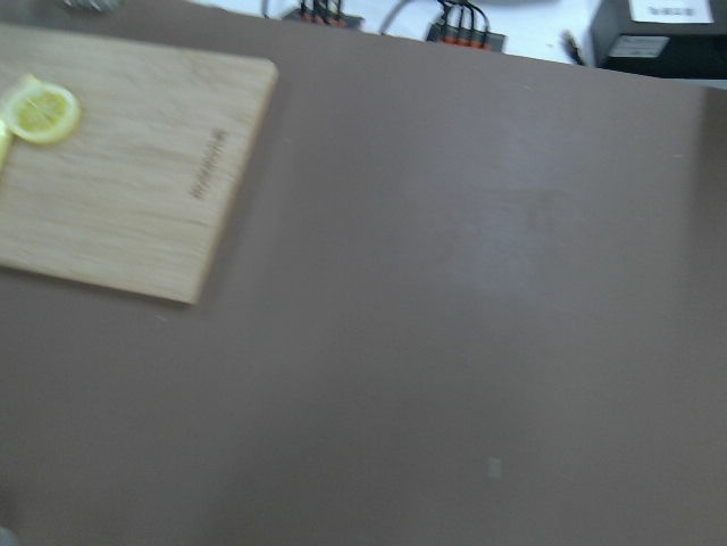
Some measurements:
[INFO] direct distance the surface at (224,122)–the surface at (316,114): 0.083 metres.
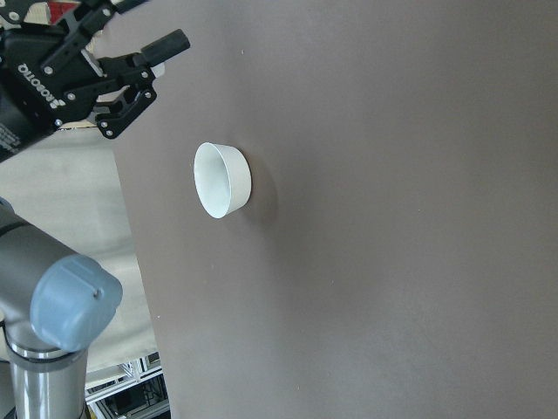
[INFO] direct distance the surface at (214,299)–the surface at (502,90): 0.651 metres.
